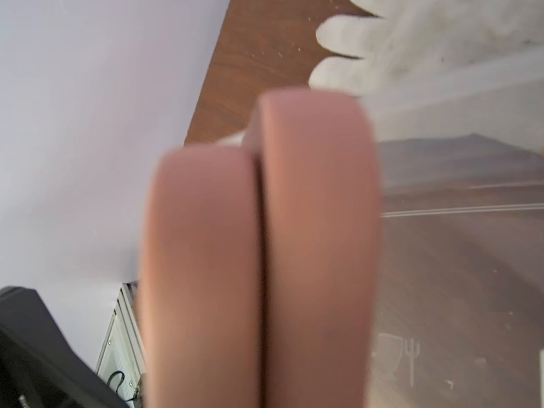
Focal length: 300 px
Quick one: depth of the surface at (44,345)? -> 8.8 centimetres
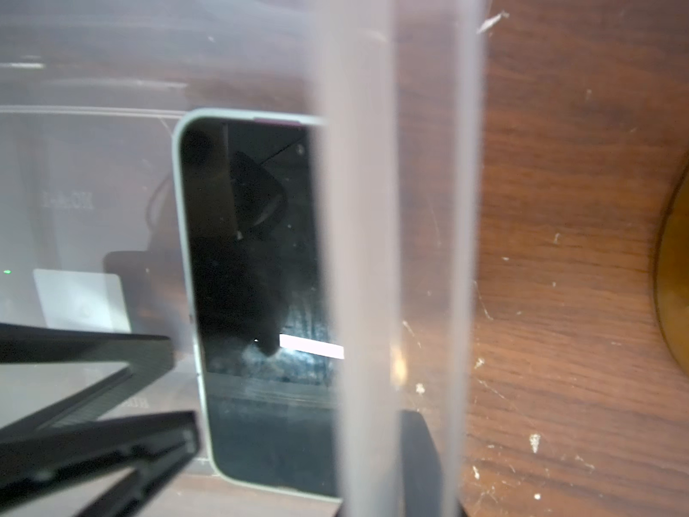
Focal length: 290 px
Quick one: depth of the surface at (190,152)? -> 10.8 centimetres
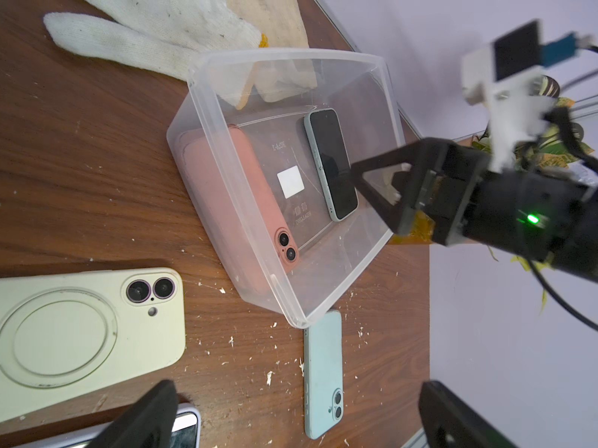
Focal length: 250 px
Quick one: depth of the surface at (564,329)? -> 53.7 centimetres
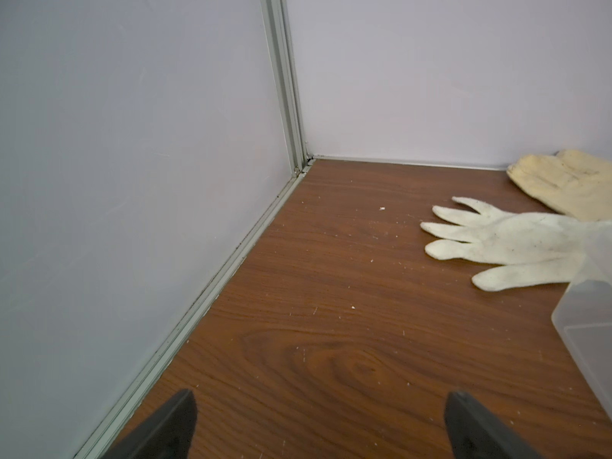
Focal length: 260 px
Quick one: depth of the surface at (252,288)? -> 31.4 centimetres
